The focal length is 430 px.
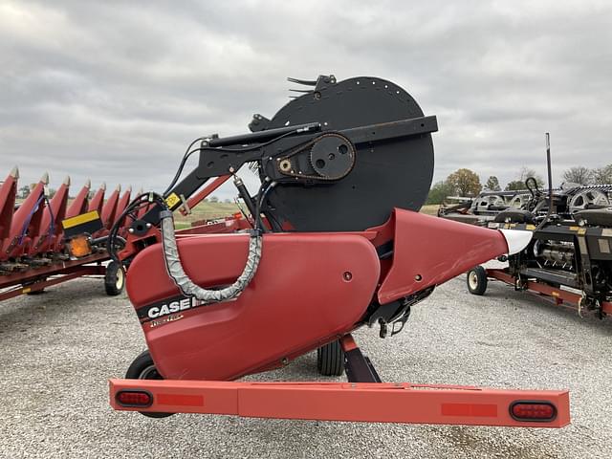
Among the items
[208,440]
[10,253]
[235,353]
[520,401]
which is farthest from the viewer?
[10,253]

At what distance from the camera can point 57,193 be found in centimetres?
625

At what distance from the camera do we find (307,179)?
251 cm

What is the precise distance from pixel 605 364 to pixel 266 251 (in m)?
4.07

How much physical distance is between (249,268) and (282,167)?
24.2 inches

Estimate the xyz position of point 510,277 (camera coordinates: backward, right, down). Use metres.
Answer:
(-7.67, 3.61, 0.85)

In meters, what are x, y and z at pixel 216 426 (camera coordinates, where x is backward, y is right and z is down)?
(-3.04, -0.63, 1.38)

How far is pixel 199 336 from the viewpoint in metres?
2.42

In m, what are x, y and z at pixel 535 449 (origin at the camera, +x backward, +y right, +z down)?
(-2.80, 1.48, 1.42)

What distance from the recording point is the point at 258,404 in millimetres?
2170

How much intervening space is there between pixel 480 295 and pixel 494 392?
654cm

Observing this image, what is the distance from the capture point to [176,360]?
8.00ft

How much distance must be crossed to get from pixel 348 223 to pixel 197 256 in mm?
917

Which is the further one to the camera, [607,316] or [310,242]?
[607,316]

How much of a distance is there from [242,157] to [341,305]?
3.39 feet

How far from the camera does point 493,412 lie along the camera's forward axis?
6.75 ft

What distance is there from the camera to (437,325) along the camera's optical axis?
590 cm

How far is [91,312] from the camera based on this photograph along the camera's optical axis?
6.55m

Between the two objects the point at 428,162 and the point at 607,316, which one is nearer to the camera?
the point at 428,162

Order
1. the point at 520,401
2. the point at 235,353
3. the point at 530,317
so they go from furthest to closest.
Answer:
the point at 530,317
the point at 235,353
the point at 520,401

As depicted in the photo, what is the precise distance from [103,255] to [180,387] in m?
6.35

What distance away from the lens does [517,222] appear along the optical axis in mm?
7246

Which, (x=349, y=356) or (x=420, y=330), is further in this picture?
(x=420, y=330)
